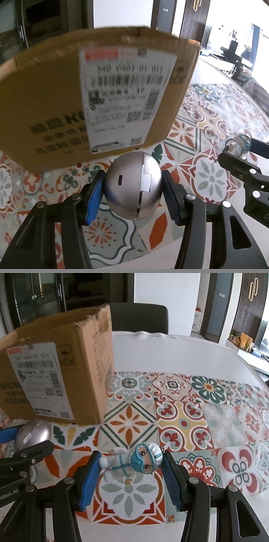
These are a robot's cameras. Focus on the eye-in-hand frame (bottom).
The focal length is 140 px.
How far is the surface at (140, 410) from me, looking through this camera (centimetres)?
From the viewpoint of this photo, the surface at (140, 410) is 24.0 centimetres away.
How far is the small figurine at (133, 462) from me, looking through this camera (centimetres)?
From the viewpoint of this photo, the small figurine at (133, 462) is 9.7 centimetres away.
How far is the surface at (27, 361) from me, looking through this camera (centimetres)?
From the viewpoint of this photo, the surface at (27, 361) is 12.1 centimetres away.
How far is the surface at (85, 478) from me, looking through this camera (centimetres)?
From the viewpoint of this photo, the surface at (85, 478) is 7.2 centimetres away.
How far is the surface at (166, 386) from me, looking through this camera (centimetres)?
From the viewpoint of this photo, the surface at (166, 386) is 28.6 centimetres away.
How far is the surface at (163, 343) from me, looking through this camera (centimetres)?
From the viewpoint of this photo, the surface at (163, 343) is 44.3 centimetres away.
